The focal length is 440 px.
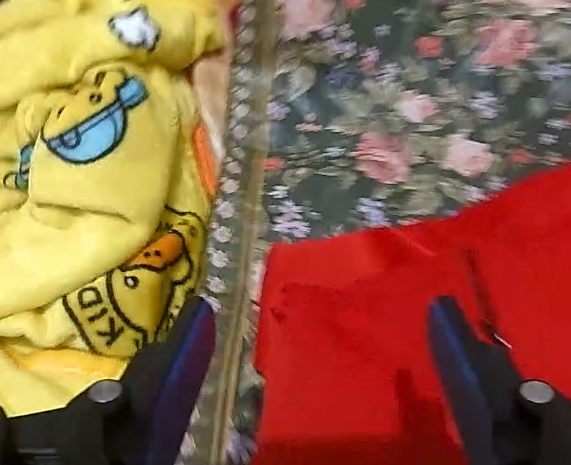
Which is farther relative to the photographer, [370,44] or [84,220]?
[370,44]

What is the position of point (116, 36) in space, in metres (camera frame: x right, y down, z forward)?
(-0.120, -0.132, 0.268)

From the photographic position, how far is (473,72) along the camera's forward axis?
350mm

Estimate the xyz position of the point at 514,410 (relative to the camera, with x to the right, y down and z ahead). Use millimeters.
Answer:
(42, 34, 70)

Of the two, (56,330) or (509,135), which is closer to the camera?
(56,330)

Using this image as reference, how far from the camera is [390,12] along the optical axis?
0.369m

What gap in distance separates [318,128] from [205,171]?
0.101m

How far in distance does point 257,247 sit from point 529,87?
260 mm

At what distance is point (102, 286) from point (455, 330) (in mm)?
188

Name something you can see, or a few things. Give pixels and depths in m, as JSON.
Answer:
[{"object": "crumpled yellow cartoon blanket", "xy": [56, 176], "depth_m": 0.233}, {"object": "floral bed cover", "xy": [464, 19], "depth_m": 0.362}]

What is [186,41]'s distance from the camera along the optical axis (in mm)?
328

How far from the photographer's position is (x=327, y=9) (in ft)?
1.155

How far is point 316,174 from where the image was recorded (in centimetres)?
32.8

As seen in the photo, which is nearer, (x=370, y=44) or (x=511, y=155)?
(x=511, y=155)

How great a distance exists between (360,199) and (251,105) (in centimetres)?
12.4

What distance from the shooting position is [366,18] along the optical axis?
1.200ft

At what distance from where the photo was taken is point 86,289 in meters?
0.220

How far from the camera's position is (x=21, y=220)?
238mm
